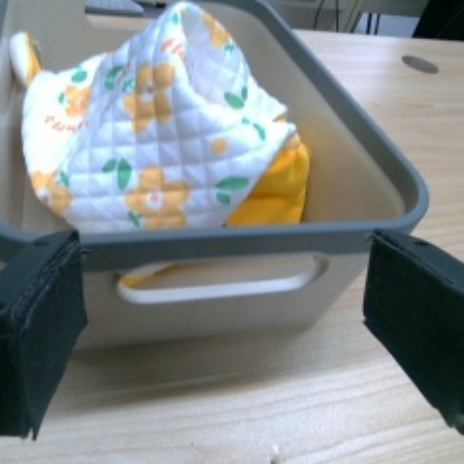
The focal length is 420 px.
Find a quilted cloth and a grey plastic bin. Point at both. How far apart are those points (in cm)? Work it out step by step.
Quilted cloth: pixel (157, 130), depth ≈ 18.6 cm
Grey plastic bin: pixel (234, 290), depth ≈ 17.7 cm
Difference across the image ≈ 7.7 cm
Depth difference = 18.6 - 17.7 = 0.9 cm
Distance = √(difference across the image² + depth difference²) = √(7.7² + 0.9²) = 7.8 cm
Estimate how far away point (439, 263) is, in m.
0.081
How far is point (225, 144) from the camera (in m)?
0.179
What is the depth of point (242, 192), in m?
0.186
